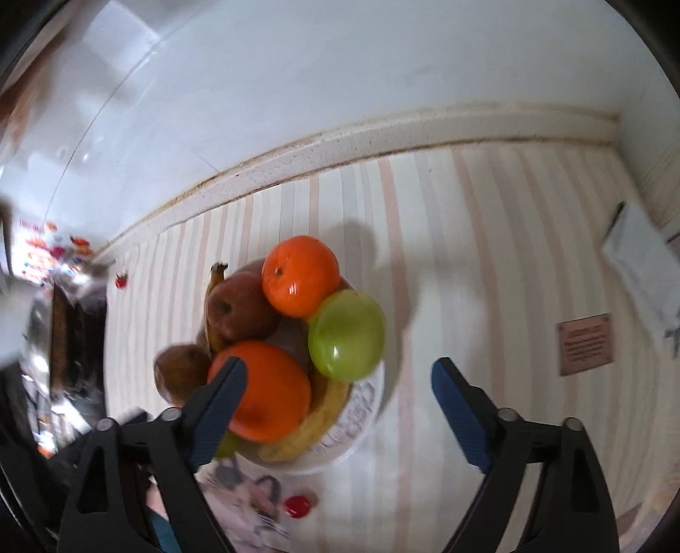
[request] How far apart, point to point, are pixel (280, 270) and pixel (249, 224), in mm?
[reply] about 163 mm
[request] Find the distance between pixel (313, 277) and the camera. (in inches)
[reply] about 7.1 in
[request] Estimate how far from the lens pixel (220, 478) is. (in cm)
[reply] about 24.9 cm
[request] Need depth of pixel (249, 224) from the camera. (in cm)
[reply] about 31.5 cm
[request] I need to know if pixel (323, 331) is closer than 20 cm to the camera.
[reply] yes
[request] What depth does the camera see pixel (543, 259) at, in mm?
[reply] about 189 mm
